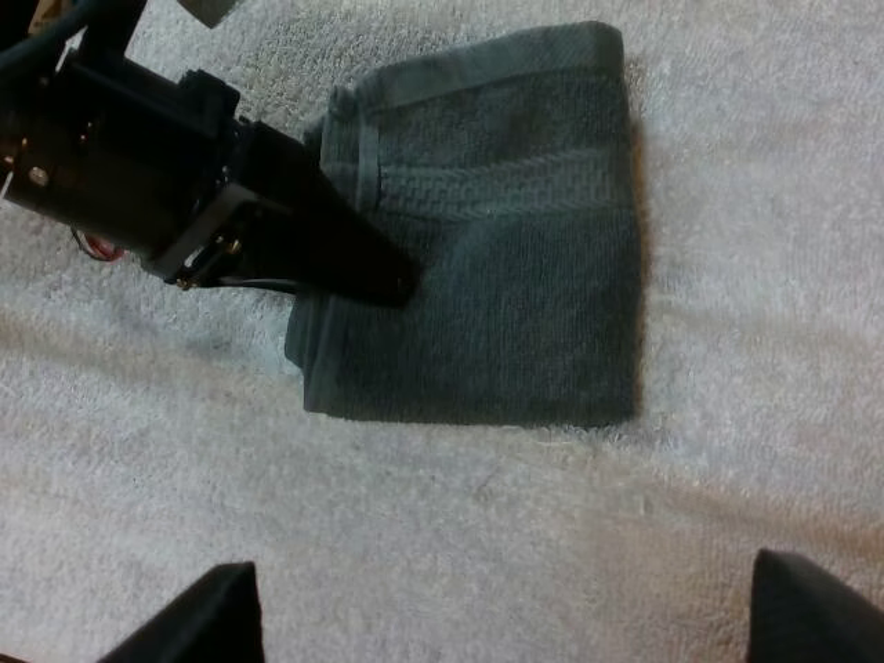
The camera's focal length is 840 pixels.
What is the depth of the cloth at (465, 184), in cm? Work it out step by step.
Actual size: about 17.6 cm
Edge pixels: (462, 421), (468, 47)
Size in pixels = sqrt((468 - 462)^2 + (421 - 47)^2) = 374 px
Distance from the camera = focal length * actual size / size in pixels = 840 * 17.6 / 374 = 39.5 cm
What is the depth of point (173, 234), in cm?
29.0
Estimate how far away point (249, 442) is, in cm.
37.8
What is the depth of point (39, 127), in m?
0.257
